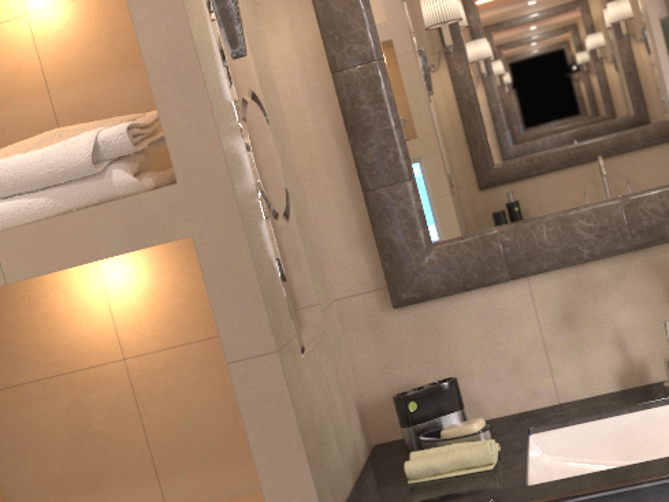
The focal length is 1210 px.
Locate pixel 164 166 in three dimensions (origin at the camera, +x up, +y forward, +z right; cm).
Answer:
(15, 215, -30)

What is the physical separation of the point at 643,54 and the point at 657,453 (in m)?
0.68

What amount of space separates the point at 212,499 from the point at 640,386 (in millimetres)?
800

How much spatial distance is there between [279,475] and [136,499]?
542mm

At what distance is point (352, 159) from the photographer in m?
2.22

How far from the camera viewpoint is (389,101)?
2166 millimetres

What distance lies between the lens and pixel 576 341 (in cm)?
219

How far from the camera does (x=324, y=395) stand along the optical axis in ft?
6.51

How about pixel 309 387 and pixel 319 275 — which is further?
pixel 319 275

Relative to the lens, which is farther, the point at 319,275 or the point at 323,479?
the point at 319,275

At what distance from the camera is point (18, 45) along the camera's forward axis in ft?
7.12

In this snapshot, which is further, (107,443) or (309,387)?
(107,443)

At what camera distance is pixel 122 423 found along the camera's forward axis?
222 cm

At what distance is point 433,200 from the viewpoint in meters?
2.18

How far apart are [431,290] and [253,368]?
51 centimetres

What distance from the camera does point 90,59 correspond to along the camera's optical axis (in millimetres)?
2152

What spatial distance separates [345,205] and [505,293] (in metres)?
0.33

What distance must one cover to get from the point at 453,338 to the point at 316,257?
11.5 inches

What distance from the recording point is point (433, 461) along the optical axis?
6.31 feet

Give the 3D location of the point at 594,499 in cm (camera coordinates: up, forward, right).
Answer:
(-34, 167, 36)

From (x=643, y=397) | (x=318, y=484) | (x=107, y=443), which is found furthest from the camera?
(x=107, y=443)

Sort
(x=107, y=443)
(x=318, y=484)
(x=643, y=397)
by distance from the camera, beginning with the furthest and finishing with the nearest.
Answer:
1. (x=107, y=443)
2. (x=643, y=397)
3. (x=318, y=484)

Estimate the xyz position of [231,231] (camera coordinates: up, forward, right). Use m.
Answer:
(0.03, 1.76, -0.15)
